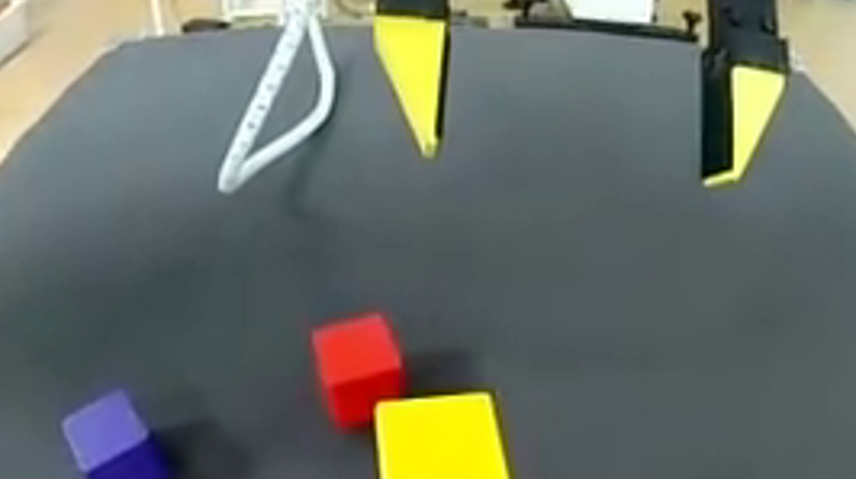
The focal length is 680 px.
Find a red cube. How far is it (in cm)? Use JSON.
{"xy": [358, 361], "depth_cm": 26.1}
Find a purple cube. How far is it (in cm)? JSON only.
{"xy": [123, 461], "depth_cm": 22.3}
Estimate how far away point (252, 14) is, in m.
2.546
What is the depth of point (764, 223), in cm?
39.1
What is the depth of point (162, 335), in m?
0.301
